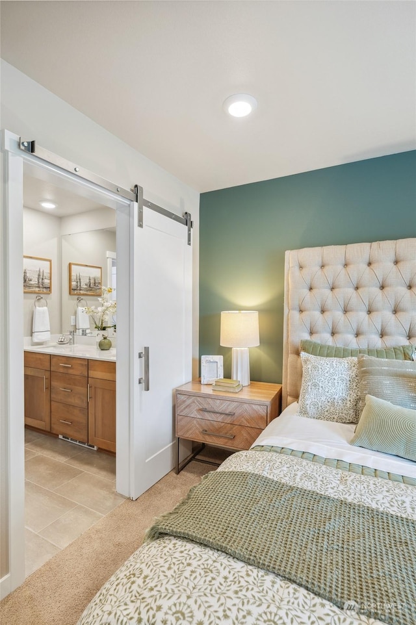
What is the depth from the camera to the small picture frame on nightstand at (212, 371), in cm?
278.3
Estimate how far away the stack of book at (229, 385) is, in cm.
252.3
